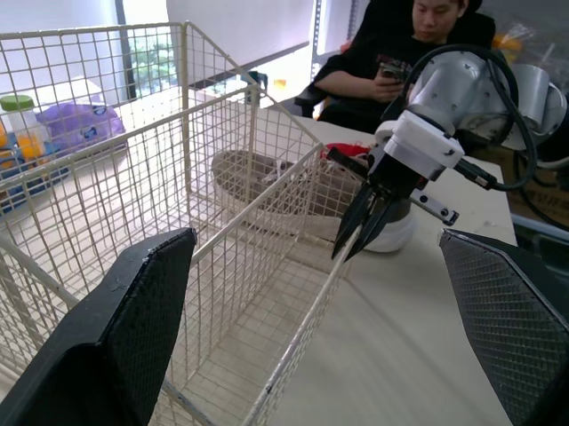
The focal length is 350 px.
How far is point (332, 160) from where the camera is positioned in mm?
335

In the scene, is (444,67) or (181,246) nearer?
(181,246)

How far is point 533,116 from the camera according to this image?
28.6cm

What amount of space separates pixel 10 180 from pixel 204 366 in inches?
7.62

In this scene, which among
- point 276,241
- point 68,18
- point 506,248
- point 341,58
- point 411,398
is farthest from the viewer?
point 341,58

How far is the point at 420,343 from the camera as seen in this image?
33.1 cm

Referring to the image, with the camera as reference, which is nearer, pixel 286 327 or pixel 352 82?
pixel 286 327

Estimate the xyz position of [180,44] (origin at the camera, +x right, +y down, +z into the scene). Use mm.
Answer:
(-103, -163, 339)

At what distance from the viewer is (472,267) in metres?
0.08

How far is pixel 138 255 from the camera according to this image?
7.7 centimetres

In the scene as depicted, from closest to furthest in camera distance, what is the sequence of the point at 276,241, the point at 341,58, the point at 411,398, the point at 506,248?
the point at 506,248 < the point at 411,398 < the point at 276,241 < the point at 341,58

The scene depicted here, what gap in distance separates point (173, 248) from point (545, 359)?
79 millimetres

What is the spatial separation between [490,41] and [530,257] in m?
1.45

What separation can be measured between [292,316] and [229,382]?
0.286 ft

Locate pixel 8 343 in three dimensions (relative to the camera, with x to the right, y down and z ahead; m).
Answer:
(-0.182, 0.087, 0.226)

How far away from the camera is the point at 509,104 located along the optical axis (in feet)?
0.91

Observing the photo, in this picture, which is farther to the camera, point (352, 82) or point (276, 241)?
point (352, 82)

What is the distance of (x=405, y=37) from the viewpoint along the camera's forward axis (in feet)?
3.96

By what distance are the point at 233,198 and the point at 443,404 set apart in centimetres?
29.9

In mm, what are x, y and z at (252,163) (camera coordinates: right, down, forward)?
(-39, -56, 415)

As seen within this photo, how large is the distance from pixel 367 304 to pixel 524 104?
231 millimetres

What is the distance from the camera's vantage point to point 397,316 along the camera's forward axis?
1.163ft

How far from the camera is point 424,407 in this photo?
27.8 centimetres
